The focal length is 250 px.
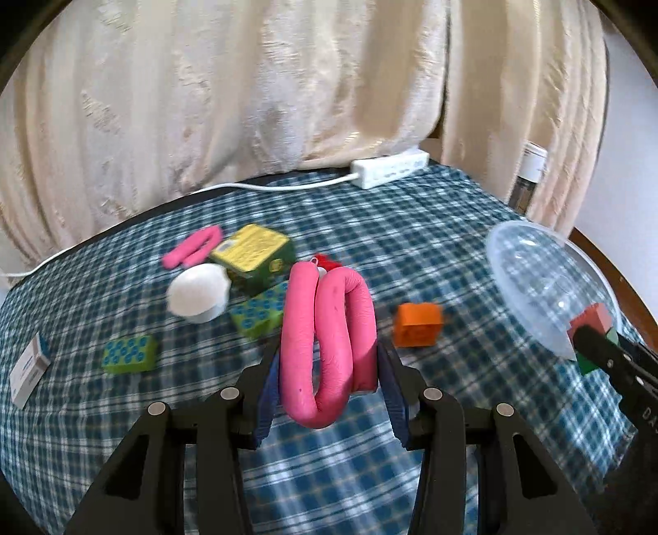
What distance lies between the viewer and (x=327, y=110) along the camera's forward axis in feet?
1.194

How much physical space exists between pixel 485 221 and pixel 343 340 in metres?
0.344

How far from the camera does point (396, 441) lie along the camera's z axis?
13.8 centimetres

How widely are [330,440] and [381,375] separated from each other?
0.250 feet

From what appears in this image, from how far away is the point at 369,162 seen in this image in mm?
375

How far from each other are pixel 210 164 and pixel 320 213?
21.8 cm

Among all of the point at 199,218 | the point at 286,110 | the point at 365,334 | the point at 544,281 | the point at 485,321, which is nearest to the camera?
the point at 365,334

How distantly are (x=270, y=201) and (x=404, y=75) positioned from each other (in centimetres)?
29.7

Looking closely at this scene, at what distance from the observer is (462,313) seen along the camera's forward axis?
8.36 inches

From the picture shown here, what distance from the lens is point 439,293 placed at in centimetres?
22.9

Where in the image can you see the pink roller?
(324,341)

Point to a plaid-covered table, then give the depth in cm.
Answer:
(411, 246), 28.3 cm

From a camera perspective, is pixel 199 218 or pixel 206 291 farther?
pixel 199 218

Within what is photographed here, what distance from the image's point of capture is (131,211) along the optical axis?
36.5cm

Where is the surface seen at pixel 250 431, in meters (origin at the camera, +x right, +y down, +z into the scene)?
(-0.023, 0.045, 0.062)

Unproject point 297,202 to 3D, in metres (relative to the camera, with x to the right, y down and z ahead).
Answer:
(-0.048, -0.113, 0.363)

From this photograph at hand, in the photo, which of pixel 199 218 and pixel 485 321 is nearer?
pixel 485 321

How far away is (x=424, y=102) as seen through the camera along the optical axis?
309 millimetres

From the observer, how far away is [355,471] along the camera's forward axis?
0.411 feet
